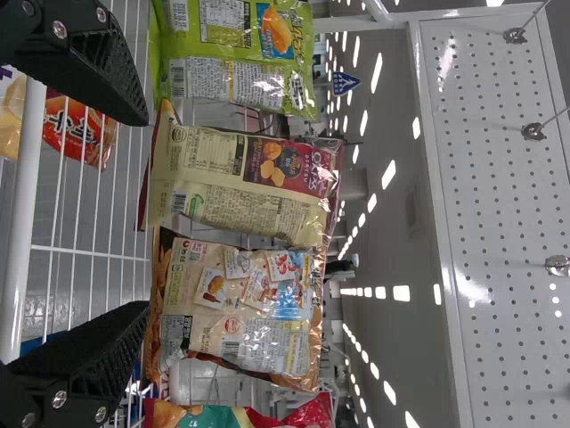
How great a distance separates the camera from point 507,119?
47.1cm

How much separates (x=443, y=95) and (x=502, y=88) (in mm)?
82

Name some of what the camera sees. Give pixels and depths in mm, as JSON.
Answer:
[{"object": "Jagalchi bag", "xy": [294, 412], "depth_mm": 416}]

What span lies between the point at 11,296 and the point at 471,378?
466 millimetres

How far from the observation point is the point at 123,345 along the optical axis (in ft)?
0.41

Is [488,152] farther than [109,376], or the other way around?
[488,152]

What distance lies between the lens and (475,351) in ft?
1.39

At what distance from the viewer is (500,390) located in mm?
415

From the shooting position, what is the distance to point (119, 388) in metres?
0.12

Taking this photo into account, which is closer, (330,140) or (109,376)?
(109,376)

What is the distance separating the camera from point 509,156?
0.46 m

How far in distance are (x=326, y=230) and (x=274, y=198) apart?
0.311 feet

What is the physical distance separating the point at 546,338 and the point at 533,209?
0.16m

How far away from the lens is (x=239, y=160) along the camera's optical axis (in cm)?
40.7

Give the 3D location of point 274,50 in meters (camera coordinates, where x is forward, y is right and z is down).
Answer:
(0.468, -0.019, -0.216)

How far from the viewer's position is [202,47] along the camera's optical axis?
42.6 cm

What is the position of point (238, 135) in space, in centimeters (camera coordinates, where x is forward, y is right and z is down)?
(41.5, -6.0, -9.1)

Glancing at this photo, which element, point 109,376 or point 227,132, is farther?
point 227,132
